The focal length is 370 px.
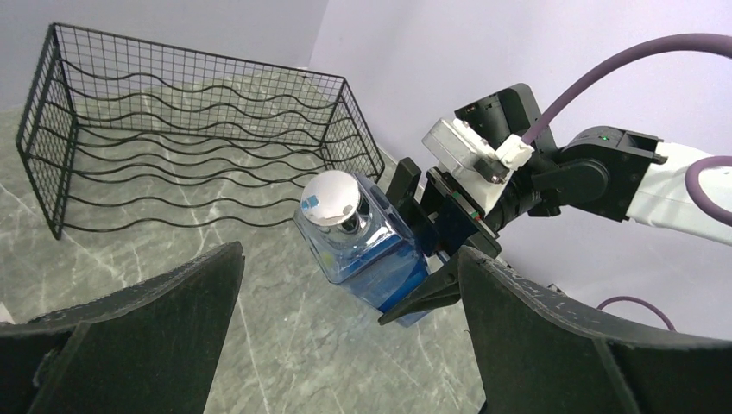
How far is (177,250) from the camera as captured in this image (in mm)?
460

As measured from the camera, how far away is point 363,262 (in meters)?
0.23

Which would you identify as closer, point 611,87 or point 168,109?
point 611,87

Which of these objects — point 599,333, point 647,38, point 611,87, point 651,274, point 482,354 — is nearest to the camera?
point 599,333

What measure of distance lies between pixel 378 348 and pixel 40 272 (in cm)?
38.9

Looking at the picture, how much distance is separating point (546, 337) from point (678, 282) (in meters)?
0.68

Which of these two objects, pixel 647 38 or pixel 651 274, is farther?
pixel 651 274

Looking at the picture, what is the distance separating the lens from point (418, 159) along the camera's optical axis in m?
0.78

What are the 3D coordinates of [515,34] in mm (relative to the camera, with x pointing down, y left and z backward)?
(-276, -238, -585)

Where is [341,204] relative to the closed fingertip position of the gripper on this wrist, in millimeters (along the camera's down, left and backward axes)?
(-20, 7, -60)

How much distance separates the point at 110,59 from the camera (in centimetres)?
55.0

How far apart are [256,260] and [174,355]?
1.348ft

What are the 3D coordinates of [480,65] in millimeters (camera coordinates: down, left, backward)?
(-246, -198, -636)

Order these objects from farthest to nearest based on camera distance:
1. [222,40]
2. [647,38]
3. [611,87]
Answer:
[222,40] > [611,87] > [647,38]

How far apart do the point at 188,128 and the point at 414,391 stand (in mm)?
514

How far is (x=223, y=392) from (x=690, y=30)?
0.70m

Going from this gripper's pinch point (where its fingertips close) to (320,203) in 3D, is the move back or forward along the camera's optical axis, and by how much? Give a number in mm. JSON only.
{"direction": "forward", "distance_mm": 61}

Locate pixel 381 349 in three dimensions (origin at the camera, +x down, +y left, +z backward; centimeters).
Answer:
(18.3, -2.1, -48.4)

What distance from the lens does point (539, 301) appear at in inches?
3.53

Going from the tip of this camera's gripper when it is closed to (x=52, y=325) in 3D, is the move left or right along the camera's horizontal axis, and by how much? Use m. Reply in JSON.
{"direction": "left", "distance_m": 0.051}

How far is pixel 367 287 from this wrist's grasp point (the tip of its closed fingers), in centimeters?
12.7

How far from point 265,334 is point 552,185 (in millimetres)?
347

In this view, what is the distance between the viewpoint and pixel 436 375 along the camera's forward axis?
19.33 inches

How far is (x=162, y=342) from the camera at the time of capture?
9.1 centimetres

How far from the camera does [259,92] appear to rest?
2.398ft

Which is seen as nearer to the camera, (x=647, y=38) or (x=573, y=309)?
(x=573, y=309)

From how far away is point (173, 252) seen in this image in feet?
1.50
